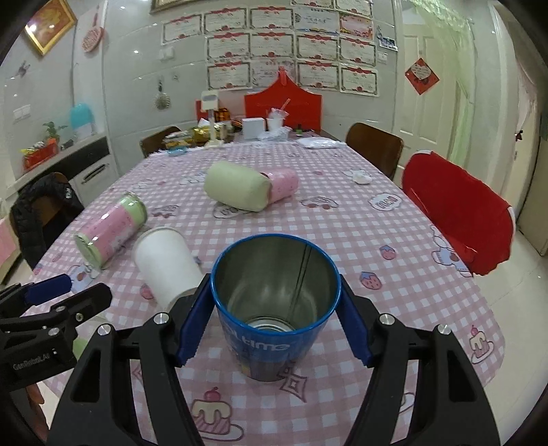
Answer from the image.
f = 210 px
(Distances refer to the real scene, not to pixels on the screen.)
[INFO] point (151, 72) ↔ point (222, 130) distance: 80.2 centimeters
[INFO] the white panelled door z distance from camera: 157.5 centimeters
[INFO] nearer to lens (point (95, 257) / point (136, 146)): Point (95, 257)
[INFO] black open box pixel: Not in the image
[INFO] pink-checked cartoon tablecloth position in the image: (342, 219)
